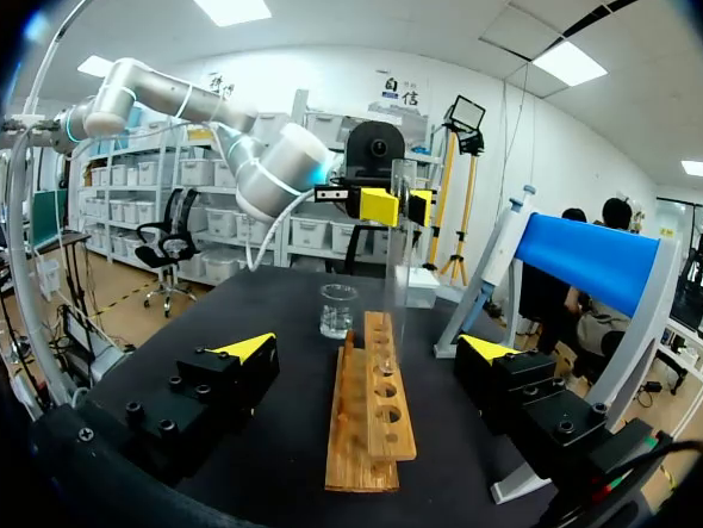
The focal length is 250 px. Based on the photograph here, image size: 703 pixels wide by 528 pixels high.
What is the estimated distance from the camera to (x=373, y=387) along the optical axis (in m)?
0.212

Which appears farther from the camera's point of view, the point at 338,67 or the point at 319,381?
the point at 338,67

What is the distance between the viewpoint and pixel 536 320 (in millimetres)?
1296

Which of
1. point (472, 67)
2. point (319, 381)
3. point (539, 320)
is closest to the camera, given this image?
point (319, 381)

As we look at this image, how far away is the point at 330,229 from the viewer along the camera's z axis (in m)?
1.974

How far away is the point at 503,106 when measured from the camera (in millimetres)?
1962

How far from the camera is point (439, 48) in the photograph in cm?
165.6

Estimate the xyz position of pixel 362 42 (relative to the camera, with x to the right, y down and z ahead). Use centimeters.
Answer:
(6.7, -222.4, 179.9)

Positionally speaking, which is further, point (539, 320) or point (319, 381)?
point (539, 320)

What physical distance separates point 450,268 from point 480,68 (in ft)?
7.290

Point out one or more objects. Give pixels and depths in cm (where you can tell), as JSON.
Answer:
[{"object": "rack", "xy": [369, 405], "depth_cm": 18.9}, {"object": "pipette", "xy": [501, 253], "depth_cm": 28.7}, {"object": "tube", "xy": [400, 241], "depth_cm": 19.5}, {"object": "blue stand", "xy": [590, 265]}]

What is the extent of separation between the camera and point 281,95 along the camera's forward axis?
82.71 inches

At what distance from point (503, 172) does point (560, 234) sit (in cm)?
255.5

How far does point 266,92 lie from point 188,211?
59.10 inches

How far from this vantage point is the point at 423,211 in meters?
0.179

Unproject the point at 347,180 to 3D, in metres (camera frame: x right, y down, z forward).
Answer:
(-0.005, -0.087, 0.252)

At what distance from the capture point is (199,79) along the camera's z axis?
2.024 meters

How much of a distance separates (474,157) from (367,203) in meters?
2.046
